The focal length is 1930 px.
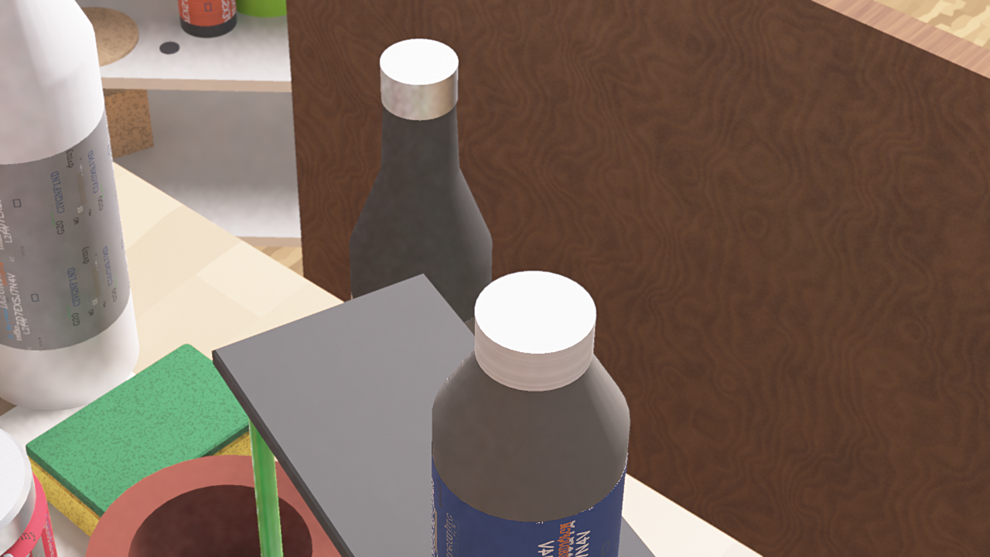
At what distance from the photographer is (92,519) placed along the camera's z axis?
2.795 ft

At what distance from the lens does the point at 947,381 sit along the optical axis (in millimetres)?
999

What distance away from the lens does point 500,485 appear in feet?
1.597

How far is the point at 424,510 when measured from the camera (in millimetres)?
592

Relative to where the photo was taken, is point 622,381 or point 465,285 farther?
point 622,381

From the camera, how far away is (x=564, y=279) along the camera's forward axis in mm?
490

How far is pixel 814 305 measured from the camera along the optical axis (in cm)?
103.4

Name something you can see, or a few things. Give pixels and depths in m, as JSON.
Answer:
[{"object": "bottle", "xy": [529, 431], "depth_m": 0.482}]

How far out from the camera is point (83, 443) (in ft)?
2.854

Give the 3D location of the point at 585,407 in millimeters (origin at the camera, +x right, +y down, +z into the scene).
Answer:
(23, 32, 486)

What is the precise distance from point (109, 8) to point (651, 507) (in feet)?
4.127

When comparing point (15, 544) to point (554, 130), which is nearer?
point (15, 544)

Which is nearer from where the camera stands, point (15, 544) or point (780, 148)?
point (15, 544)

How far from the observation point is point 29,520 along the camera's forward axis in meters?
0.696

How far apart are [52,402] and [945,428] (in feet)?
1.502

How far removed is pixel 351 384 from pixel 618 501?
14.7cm

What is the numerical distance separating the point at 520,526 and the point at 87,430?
1.398ft

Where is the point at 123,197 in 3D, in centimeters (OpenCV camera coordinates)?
(-20.1, -4.4, 104.8)
